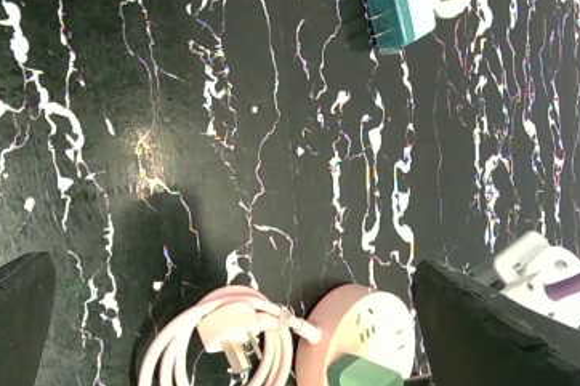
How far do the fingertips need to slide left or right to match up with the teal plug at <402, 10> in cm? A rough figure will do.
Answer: 11 to the right
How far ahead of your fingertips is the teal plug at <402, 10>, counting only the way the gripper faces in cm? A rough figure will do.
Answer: 30
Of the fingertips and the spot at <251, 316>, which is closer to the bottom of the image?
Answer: the spot at <251, 316>
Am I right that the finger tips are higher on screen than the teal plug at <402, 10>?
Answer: no
